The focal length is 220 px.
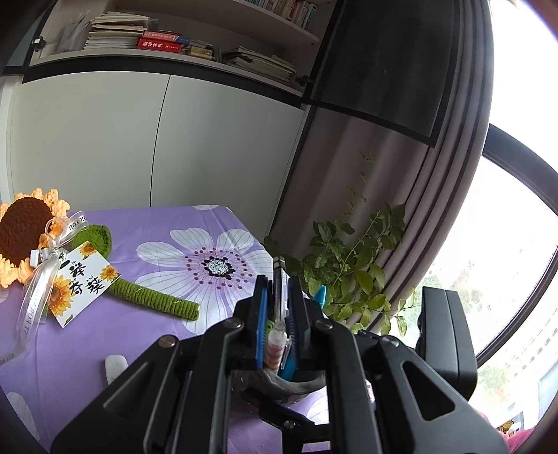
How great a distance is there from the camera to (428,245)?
548mm

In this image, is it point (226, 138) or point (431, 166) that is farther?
point (226, 138)

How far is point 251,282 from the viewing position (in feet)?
1.055

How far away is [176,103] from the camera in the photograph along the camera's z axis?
47.1cm

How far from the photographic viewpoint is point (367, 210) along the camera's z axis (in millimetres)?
679

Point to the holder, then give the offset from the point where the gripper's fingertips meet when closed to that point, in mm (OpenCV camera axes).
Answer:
[289,385], offset (6, 63, -24)

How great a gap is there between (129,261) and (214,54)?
0.769 metres

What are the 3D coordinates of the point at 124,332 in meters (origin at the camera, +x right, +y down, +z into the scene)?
(-0.174, 0.117, 0.170)

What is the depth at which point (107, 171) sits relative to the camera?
0.442m

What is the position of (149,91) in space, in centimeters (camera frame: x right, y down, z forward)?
(-34.5, -36.1, 40.1)

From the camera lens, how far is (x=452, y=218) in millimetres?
474

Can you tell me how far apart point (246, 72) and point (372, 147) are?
1.594ft

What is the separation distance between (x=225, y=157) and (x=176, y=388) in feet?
2.285

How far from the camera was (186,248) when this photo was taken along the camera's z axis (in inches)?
13.18

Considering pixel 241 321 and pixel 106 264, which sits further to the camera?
pixel 106 264

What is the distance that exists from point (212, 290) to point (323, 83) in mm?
786

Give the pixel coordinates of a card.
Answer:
(83, 283)

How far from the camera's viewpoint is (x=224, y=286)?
0.971 ft

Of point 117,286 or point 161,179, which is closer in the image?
point 117,286
